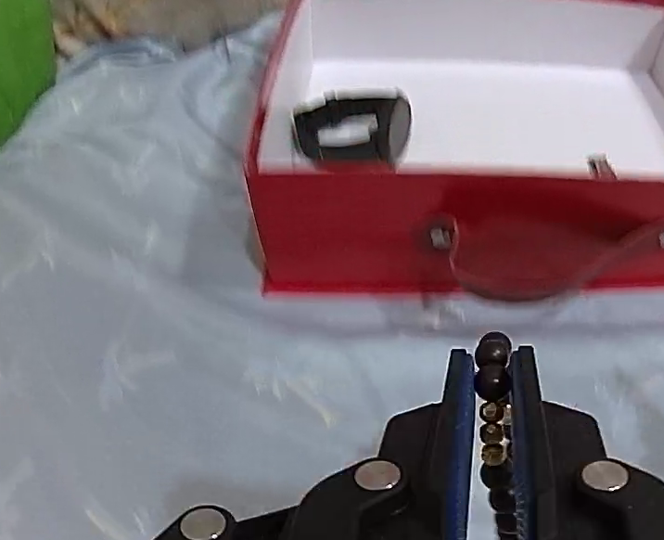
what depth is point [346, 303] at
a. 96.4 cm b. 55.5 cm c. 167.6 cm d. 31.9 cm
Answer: d
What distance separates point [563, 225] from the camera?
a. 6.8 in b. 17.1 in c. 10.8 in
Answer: c
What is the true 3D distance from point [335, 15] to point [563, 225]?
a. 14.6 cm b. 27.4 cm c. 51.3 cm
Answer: b
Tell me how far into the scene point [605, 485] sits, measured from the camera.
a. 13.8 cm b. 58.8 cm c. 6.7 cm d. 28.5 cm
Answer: c
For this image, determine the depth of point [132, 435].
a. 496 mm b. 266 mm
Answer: b
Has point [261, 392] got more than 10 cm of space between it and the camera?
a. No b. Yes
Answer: b
